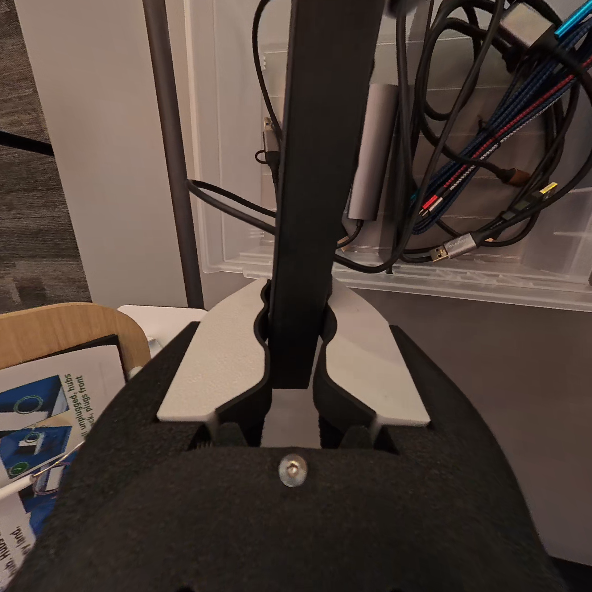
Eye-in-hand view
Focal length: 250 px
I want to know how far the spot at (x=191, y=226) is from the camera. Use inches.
Looks like 11.7 in.
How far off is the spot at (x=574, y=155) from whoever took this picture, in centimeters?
It's about 19.6 cm away.
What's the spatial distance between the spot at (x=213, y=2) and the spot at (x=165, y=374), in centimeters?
~23.6 cm
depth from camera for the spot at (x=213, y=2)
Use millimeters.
Its depth is about 164 mm.
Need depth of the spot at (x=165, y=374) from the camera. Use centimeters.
It's 7.3 cm away.
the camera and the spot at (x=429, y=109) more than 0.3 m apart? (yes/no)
no
